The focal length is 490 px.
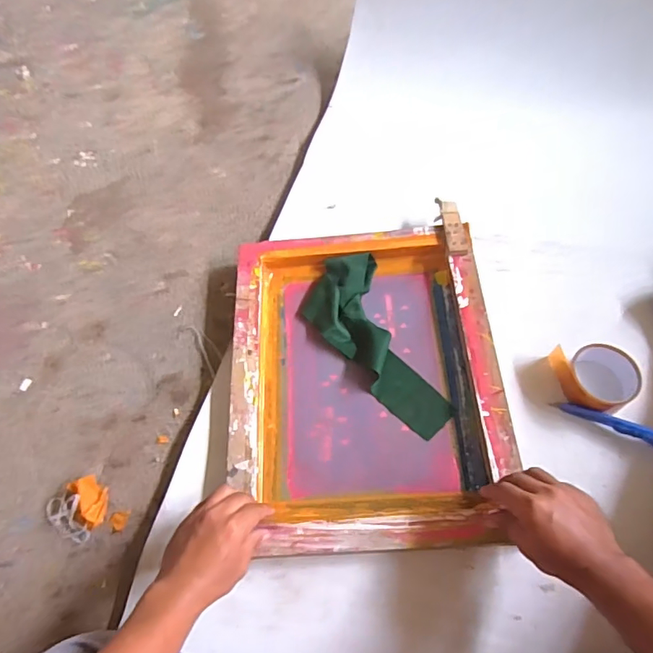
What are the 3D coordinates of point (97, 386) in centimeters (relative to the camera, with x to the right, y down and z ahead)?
(-34.7, 9.1, 73.8)

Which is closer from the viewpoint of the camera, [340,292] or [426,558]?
[426,558]

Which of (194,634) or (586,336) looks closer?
(194,634)

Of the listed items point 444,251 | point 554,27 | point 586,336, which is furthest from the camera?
point 554,27

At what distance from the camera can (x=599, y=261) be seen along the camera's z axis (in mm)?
739

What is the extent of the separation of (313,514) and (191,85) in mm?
900

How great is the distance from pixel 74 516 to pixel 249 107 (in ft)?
2.679

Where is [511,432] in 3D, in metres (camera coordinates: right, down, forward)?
(0.237, 0.136, 0.624)

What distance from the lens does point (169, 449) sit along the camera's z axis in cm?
69.9

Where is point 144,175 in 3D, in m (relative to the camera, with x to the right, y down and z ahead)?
(-0.342, -0.284, 0.918)

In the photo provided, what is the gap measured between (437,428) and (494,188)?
1.407 ft

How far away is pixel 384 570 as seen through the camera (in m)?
0.585

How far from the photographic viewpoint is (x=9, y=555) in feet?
2.066

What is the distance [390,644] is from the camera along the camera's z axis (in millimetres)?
547

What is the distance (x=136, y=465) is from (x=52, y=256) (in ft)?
1.443

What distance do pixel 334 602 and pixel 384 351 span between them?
0.329m

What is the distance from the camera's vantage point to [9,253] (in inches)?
34.83

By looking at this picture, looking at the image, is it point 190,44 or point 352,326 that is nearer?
point 352,326

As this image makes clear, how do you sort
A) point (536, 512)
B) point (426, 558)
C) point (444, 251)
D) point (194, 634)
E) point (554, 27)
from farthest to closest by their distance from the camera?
1. point (554, 27)
2. point (444, 251)
3. point (426, 558)
4. point (194, 634)
5. point (536, 512)

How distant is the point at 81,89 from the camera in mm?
1071

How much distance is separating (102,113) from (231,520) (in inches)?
36.53

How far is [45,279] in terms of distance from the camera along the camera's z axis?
85.9 centimetres

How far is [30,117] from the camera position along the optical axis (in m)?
1.057
